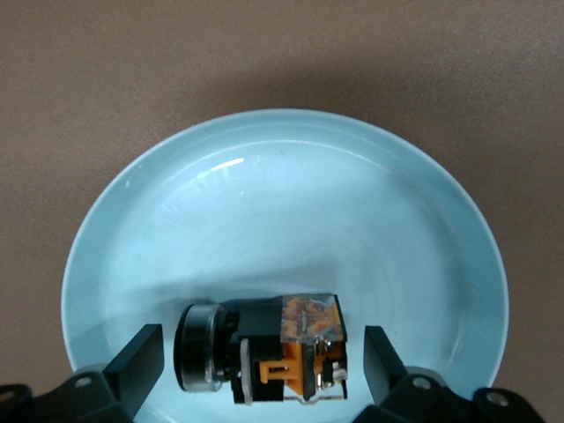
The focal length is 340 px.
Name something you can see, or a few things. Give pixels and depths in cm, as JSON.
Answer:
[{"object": "round pale blue plate", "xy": [264, 176], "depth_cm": 13.7}]

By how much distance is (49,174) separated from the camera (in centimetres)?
14.5

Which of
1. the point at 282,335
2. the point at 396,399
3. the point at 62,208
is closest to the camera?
the point at 396,399

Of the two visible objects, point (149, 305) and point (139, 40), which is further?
point (149, 305)

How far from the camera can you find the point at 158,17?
0.426 ft

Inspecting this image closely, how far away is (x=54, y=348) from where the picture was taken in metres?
0.166

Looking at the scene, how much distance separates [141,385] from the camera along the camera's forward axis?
12.9cm

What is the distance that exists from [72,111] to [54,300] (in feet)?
0.290

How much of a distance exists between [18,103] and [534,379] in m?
0.266

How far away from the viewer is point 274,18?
0.425 feet

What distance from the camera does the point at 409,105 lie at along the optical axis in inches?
5.40

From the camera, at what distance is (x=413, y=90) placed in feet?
0.445

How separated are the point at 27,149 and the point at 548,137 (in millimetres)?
217

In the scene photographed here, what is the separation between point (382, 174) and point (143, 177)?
0.092 m

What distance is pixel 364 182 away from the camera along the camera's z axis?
0.444 feet

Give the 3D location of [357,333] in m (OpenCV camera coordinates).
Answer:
(0.033, 0.054, 0.156)

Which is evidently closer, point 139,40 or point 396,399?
point 396,399

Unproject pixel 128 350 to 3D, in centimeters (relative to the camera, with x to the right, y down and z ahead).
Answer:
(-5.8, 5.0, 12.6)
